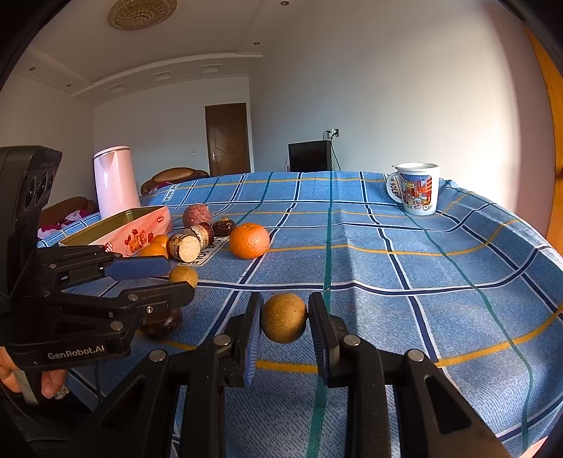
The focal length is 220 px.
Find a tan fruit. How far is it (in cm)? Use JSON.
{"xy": [283, 318], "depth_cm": 9.8}
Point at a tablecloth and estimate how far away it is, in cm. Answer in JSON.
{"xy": [405, 268], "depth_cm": 20.1}
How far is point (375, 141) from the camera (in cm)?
129.6
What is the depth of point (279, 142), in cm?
291.0
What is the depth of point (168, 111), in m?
3.32
